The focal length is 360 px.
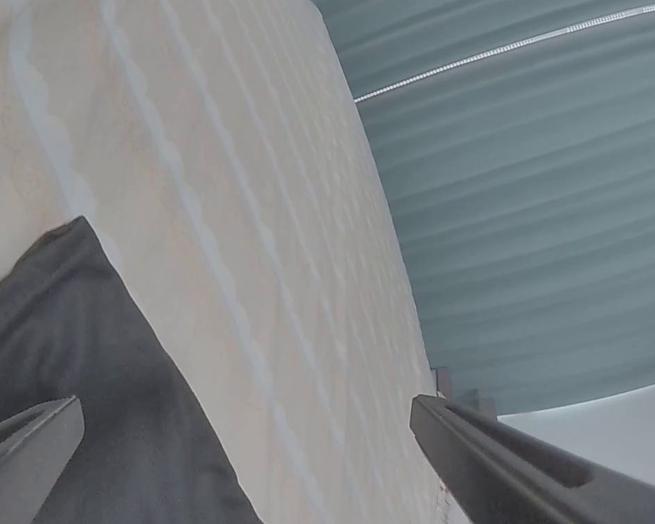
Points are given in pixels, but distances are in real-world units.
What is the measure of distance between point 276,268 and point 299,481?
0.178 metres

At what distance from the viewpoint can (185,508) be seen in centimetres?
14.7

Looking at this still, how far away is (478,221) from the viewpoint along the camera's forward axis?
1406 mm

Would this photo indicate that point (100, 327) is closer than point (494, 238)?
Yes

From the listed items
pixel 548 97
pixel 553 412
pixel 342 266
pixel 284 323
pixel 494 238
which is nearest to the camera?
pixel 284 323

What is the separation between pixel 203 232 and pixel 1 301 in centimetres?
13.4

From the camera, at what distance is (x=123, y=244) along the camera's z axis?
152 millimetres

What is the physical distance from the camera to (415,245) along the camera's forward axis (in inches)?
58.79

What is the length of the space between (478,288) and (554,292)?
33.8 cm

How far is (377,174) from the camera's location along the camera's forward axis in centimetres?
108.4

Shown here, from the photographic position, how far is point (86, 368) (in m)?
0.117

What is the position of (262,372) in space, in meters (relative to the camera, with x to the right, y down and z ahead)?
(-0.044, 0.080, 0.251)

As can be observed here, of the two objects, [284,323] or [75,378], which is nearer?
[75,378]

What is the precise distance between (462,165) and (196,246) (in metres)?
1.314

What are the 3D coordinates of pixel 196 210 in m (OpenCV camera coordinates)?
(-0.081, -0.032, 0.214)

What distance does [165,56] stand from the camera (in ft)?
0.687

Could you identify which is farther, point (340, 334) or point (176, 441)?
point (340, 334)

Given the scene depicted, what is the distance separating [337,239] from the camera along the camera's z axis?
500 millimetres

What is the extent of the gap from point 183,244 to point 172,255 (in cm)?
1.2

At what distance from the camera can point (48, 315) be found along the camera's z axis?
0.105 meters

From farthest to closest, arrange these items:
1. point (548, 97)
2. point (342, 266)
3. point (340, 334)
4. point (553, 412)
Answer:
point (553, 412), point (548, 97), point (342, 266), point (340, 334)

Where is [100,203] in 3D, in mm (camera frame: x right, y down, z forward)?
(-104, -26, 142)

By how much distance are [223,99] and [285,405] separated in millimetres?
258
